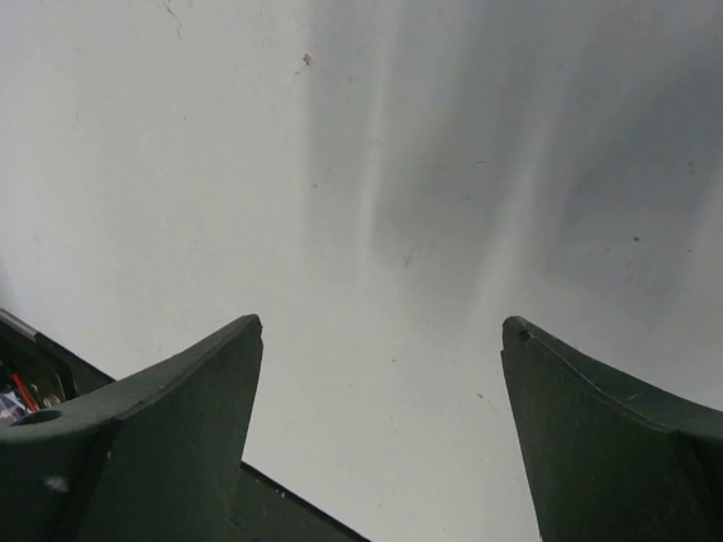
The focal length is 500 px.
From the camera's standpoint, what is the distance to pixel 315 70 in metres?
0.179

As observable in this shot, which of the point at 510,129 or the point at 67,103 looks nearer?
the point at 510,129

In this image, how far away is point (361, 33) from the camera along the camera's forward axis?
0.164m

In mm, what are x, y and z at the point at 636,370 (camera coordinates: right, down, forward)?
(91, 33, 159)

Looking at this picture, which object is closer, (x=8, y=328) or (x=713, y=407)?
(x=713, y=407)

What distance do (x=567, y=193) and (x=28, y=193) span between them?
32.9cm

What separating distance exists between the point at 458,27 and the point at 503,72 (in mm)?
19

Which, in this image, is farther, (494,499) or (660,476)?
(494,499)

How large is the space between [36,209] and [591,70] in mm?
338

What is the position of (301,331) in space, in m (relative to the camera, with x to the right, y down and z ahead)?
(-0.028, 0.029, 0.239)

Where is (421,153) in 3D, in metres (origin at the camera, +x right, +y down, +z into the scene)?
(0.021, -0.040, 0.170)

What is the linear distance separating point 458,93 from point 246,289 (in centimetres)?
14.4

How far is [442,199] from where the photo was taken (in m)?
0.172

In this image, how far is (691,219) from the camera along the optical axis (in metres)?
0.134

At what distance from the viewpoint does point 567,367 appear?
3.88 inches

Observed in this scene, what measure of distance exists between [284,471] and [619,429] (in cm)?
25.9

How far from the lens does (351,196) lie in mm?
193

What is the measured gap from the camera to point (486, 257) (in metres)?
0.172

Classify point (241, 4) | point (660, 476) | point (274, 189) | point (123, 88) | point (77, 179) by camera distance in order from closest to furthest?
point (660, 476), point (241, 4), point (274, 189), point (123, 88), point (77, 179)

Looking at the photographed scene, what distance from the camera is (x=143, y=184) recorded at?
0.846 ft

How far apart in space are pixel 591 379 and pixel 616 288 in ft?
0.236

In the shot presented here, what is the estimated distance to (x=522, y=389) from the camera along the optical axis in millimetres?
126

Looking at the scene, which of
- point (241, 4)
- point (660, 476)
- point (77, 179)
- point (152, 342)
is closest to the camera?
point (660, 476)
